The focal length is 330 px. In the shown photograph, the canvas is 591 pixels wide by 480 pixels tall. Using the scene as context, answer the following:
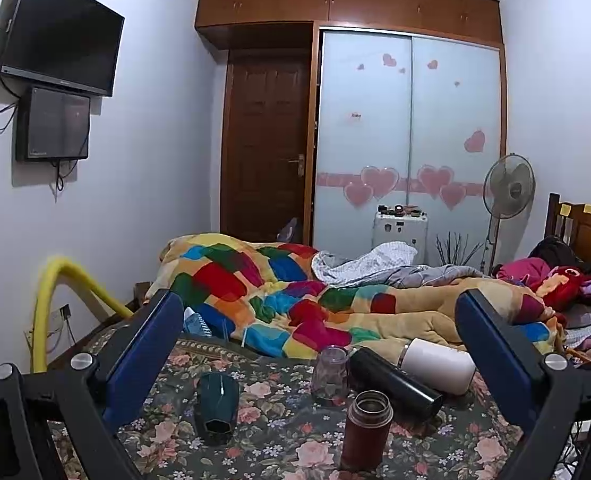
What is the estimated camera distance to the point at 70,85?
1.03m

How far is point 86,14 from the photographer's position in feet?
3.17

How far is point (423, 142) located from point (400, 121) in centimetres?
23.0

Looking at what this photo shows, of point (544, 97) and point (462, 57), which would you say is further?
point (462, 57)

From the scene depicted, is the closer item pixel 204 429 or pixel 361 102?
pixel 204 429

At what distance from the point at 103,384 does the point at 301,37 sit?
2903 millimetres

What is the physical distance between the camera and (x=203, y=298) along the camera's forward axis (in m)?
0.94

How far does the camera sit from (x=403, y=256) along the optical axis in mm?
1257

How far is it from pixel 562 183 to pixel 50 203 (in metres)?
2.60

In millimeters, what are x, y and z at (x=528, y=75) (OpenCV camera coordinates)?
(1607, -1097, 1617)

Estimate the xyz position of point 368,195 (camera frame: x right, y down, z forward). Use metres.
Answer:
(0.536, -0.327, 2.354)

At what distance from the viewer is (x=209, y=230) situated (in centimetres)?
314.1

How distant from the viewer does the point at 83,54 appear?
1.04 metres

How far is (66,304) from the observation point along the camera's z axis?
125.3 cm

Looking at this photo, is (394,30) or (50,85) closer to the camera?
(50,85)

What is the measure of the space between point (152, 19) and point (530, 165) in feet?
8.59

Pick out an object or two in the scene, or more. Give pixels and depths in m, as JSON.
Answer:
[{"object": "white bottle", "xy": [438, 365], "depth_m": 0.502}, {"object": "bed", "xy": [372, 309], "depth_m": 1.025}, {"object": "black bottle", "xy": [396, 380], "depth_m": 0.491}, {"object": "small table", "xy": [298, 473], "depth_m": 0.374}, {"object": "green cup", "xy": [216, 407], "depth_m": 0.441}, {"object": "brown flask", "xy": [367, 428], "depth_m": 0.348}]

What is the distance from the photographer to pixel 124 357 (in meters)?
0.08
